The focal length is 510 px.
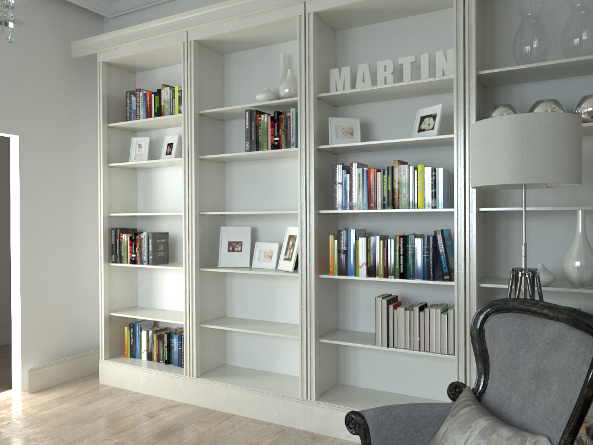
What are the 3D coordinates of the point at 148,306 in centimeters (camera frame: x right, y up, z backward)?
(-129, -73, -446)

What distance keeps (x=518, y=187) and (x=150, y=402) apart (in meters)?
2.92

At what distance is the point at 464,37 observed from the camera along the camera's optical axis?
2.77m

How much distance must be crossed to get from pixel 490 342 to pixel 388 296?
1131mm

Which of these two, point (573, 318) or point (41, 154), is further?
point (41, 154)

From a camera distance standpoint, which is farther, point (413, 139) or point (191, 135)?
point (191, 135)

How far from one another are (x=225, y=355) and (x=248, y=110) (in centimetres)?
190

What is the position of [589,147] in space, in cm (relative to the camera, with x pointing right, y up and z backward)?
(159, 41, -279)

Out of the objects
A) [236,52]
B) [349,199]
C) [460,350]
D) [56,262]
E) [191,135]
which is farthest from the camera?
[56,262]

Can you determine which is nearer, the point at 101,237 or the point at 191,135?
the point at 191,135

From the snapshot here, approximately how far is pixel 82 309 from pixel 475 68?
3693 millimetres

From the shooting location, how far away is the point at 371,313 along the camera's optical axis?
3.43 m

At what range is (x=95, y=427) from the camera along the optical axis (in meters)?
3.31

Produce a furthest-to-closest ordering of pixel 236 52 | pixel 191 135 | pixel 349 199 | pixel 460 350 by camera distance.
pixel 236 52, pixel 191 135, pixel 349 199, pixel 460 350

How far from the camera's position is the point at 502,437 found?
1.64m

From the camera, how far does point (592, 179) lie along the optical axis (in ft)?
9.14

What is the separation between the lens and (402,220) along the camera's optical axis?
10.9ft

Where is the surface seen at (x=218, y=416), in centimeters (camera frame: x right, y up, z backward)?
(-53, -132, -349)

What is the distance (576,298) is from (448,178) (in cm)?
95

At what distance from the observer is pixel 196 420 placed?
3415 mm

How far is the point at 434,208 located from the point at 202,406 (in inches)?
84.5

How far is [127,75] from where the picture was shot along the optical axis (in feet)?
14.5

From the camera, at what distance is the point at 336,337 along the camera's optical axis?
10.8 ft
